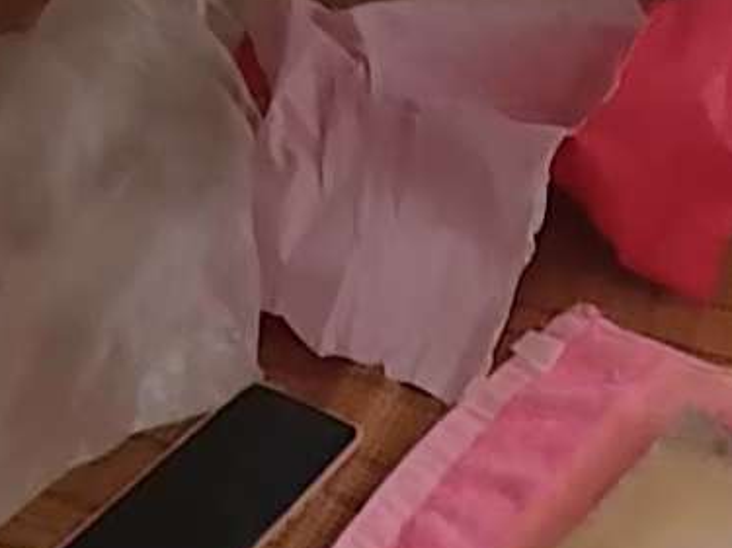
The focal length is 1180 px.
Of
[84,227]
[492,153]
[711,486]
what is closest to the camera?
[711,486]

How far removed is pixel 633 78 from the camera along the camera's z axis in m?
0.645

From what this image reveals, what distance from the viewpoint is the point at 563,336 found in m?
0.645

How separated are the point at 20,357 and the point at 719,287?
39.2cm

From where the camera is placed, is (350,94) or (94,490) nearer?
(94,490)

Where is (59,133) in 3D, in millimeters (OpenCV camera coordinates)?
(-156, -72, 621)

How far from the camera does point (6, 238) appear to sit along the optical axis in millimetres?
589

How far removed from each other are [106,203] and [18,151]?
58 mm

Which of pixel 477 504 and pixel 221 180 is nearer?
pixel 477 504

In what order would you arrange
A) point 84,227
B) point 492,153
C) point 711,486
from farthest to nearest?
point 492,153 → point 84,227 → point 711,486

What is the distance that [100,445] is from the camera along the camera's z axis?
0.499 meters

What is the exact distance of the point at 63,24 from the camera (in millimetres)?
637

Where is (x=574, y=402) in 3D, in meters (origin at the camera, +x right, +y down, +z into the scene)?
(0.108, 0.067, 0.603)

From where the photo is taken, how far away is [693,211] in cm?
66.8

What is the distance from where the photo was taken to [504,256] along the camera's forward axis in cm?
64.7

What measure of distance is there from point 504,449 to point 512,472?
0.016 m

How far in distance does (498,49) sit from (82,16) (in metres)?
0.265

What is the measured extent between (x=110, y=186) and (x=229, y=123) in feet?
0.262

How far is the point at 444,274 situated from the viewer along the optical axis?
64.7 cm

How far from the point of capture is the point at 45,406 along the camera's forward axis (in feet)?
1.666

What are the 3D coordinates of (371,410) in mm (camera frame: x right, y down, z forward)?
(3, 70, 603)

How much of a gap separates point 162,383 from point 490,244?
0.211m
